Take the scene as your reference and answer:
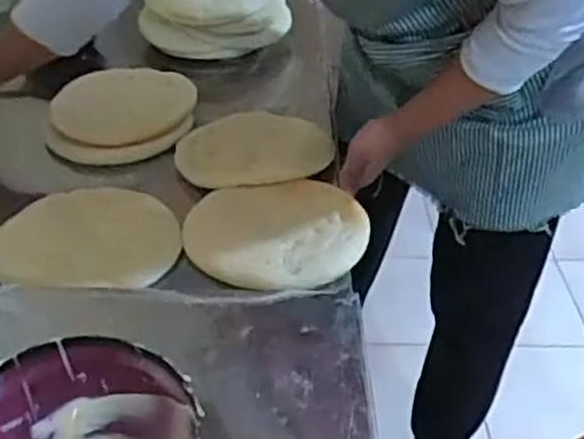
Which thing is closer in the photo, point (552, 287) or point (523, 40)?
point (523, 40)

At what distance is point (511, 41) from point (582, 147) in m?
0.25

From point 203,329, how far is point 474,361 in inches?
25.13

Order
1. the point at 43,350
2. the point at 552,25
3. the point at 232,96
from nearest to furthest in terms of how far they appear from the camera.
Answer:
1. the point at 43,350
2. the point at 552,25
3. the point at 232,96

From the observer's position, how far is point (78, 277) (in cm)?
75.4

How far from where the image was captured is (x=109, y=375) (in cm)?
52.8

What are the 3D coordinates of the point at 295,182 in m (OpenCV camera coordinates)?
(0.005, -0.044, 0.880)

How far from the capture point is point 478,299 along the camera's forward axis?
1.06 meters

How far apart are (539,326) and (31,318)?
1.30 metres

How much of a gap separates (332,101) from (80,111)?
413 millimetres

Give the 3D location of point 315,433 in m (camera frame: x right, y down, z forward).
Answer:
(0.019, 0.167, 0.567)

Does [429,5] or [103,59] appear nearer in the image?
[429,5]

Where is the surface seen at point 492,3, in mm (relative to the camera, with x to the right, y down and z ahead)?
(212, -227, 776)

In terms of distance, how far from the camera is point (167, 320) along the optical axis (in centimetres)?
64.2

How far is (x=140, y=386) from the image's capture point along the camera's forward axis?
1.732ft

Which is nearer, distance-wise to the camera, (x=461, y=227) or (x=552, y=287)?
(x=461, y=227)

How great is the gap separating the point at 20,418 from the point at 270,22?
82.9 centimetres

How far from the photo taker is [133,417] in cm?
53.3

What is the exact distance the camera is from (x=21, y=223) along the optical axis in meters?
0.78

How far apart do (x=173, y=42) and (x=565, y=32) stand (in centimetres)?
68.5

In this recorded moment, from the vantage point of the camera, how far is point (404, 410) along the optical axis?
5.243 feet

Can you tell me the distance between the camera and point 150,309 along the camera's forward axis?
64.8cm

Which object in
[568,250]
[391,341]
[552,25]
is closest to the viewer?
[552,25]
